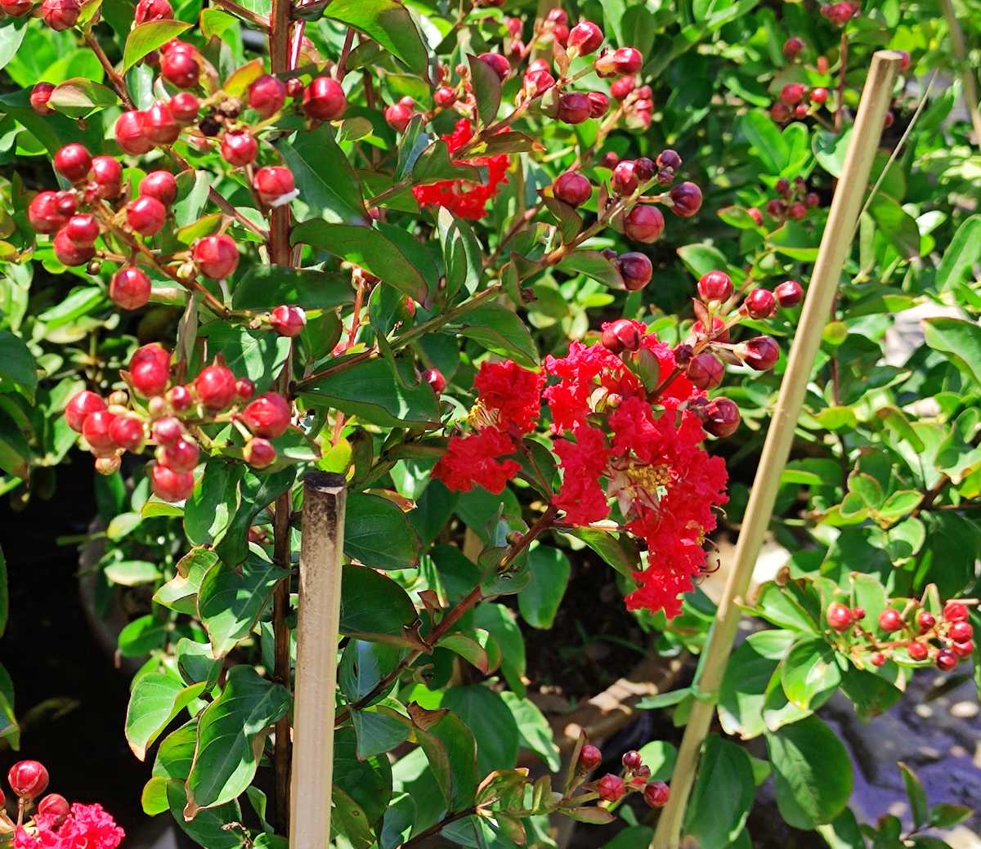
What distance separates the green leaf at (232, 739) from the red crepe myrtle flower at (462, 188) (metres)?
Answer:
0.185 m
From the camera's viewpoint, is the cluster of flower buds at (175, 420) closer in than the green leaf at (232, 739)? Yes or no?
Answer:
yes
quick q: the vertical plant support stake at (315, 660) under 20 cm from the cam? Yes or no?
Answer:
no
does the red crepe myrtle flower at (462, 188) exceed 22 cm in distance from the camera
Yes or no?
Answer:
yes
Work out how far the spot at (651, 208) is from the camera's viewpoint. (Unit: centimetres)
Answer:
42.7 cm
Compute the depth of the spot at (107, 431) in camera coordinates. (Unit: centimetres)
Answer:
35.3 cm
